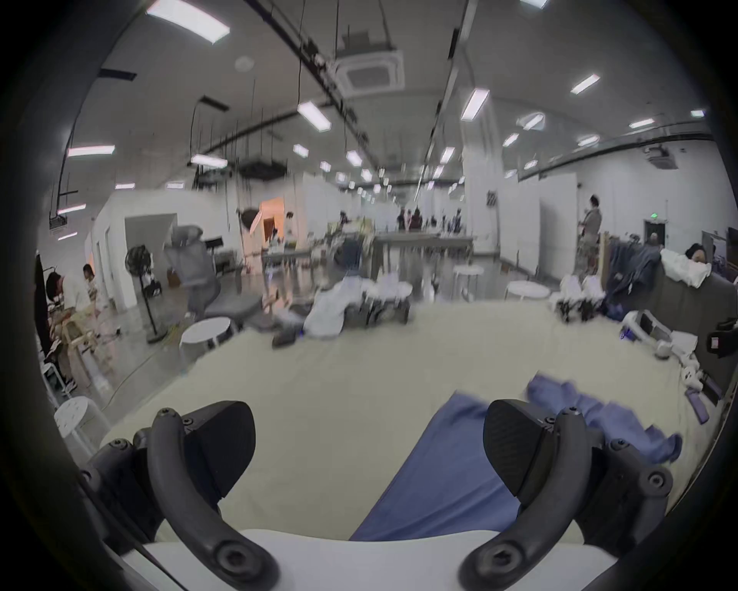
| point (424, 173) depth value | 6808 mm |
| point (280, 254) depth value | 2468 mm |
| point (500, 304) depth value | 945 mm |
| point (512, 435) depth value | 63 mm |
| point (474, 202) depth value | 5220 mm |
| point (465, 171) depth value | 5103 mm |
